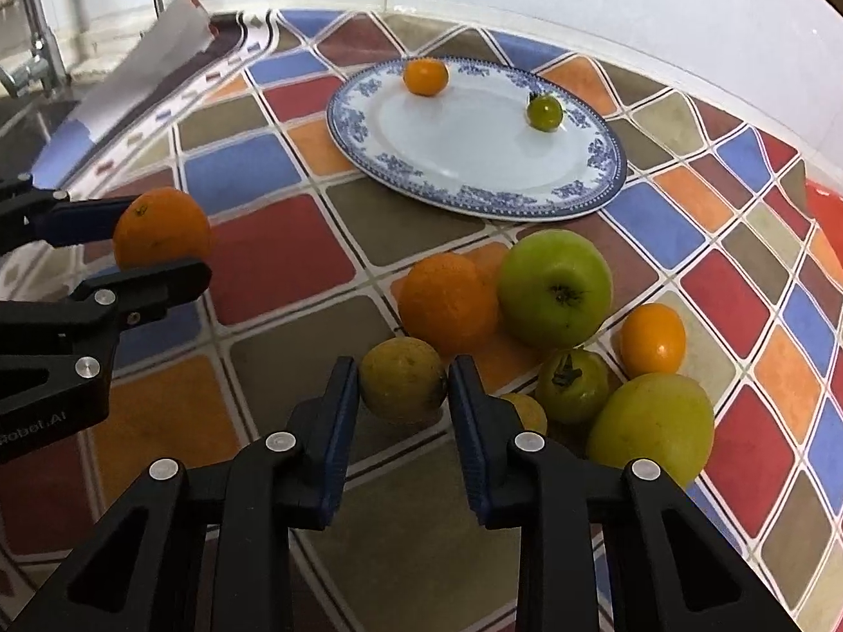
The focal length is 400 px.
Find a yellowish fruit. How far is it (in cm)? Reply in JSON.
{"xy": [403, 381], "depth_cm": 10.7}
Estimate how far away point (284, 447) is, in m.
0.07
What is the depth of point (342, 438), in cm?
8.3
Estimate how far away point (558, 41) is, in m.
0.33
